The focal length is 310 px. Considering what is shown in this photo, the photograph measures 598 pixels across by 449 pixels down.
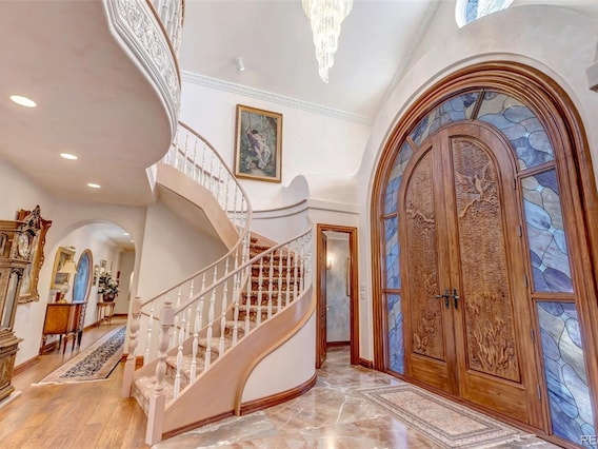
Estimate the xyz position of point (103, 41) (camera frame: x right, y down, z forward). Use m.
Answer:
(-1.07, -1.01, 1.75)

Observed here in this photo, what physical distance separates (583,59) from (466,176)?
1.29m

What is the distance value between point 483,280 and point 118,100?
352 cm

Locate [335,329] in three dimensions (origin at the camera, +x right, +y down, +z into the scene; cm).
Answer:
(78, 220, 643)

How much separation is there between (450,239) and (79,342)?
7.06 meters

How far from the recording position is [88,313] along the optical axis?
8786mm

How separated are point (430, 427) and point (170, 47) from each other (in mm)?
3703

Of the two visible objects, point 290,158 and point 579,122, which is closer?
point 579,122

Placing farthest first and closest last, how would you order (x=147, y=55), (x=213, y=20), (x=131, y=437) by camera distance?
(x=213, y=20) > (x=131, y=437) > (x=147, y=55)

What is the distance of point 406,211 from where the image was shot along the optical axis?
4.03 m

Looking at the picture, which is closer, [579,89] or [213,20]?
[579,89]

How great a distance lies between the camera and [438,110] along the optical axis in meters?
3.66

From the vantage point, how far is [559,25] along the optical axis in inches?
92.9

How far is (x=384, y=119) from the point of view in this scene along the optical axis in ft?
14.9

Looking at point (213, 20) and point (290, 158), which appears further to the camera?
point (290, 158)

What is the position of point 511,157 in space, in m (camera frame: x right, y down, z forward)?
(1.98, -0.62, 2.77)

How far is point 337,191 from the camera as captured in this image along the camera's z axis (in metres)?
4.94

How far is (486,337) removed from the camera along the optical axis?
114 inches

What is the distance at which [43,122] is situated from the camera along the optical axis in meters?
2.64

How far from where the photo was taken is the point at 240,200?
5.86 meters

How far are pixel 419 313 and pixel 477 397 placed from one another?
1014 millimetres

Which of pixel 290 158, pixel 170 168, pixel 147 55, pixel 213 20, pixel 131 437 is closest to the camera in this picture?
pixel 147 55

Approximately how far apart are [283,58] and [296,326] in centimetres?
533
